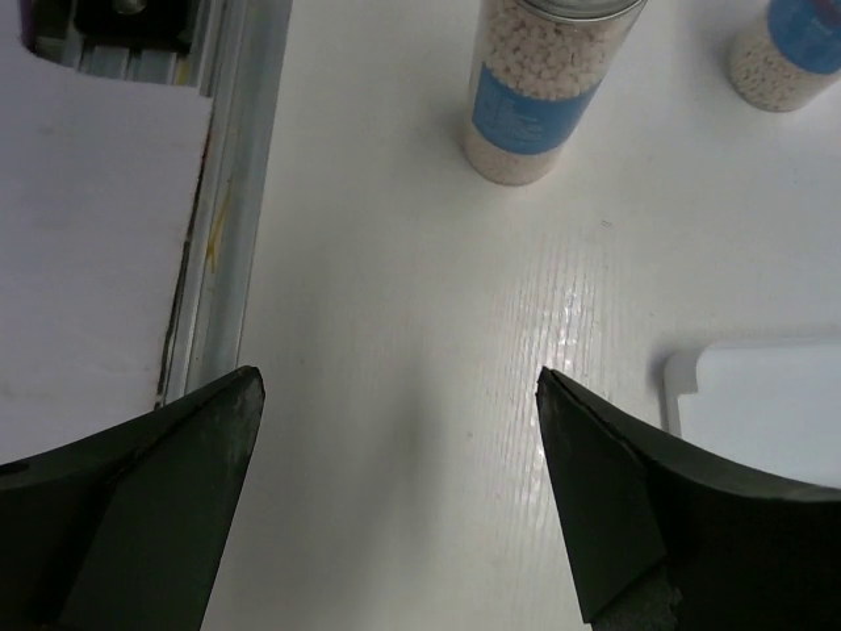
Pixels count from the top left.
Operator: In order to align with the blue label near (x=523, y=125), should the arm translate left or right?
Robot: right
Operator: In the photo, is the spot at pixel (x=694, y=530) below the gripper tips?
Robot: yes
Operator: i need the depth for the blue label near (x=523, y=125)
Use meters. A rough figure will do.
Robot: ~0.23 m
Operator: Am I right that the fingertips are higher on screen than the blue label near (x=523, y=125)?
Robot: no
